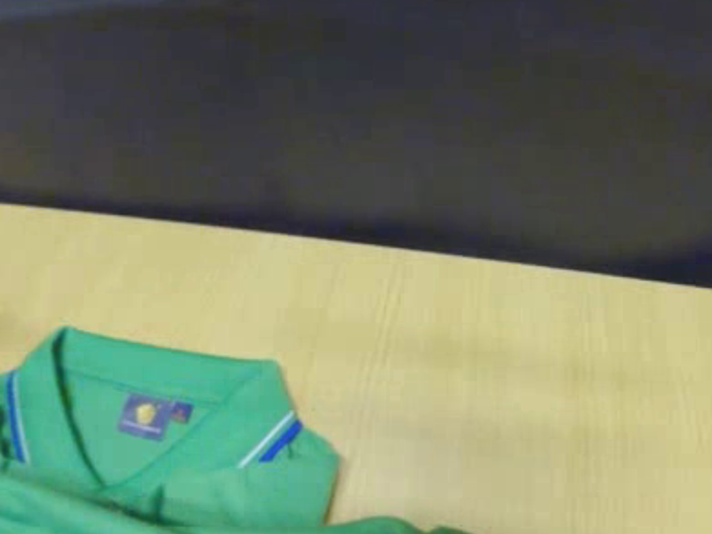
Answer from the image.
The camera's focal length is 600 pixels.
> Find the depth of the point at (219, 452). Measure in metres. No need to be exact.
0.29
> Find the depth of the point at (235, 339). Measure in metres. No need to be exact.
0.35
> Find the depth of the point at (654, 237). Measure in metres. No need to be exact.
0.35
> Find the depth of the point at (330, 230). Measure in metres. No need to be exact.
0.41
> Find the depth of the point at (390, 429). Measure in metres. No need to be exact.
0.30
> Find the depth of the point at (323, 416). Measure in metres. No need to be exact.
0.31
